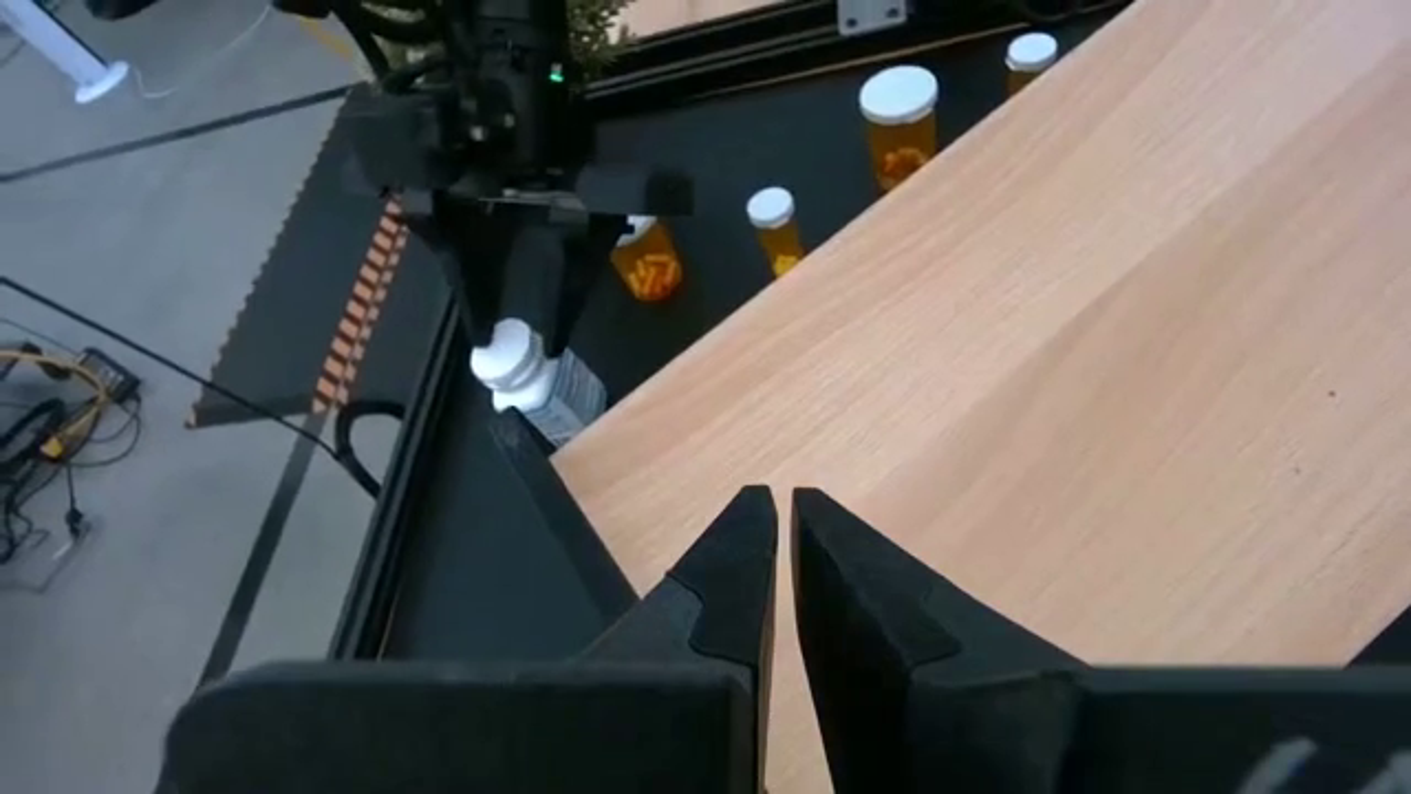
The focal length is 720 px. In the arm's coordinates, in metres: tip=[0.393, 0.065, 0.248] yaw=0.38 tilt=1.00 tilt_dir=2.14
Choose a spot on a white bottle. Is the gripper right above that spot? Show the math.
White bottle: pixel (552, 387)
Going straight down, the gripper lands at: (862, 692)
Gap right in the image: about -0.155 m
Gap up in the image: about 0.189 m
Image right, in the arm's axes = (cos(yaw), sin(yaw)) = (cos(0.38), sin(0.38)) = (0.929, 0.371)
Image up, in the arm's axes = (-sin(yaw), cos(yaw)) = (-0.371, 0.929)
Move = gap right * image right + gap up * image up = -0.155 * (0.929, 0.371) + 0.189 * (-0.371, 0.929) = (-0.214, 0.118) m
Goal = tip + move = (0.393, 0.065) + (-0.214, 0.118) = (0.179, 0.183) m
Length of the move = sqrt((-0.214)^2 + 0.118^2) = 0.244 m
Lined up (within 0.02 m)? 0.244 >= 0.02, so no
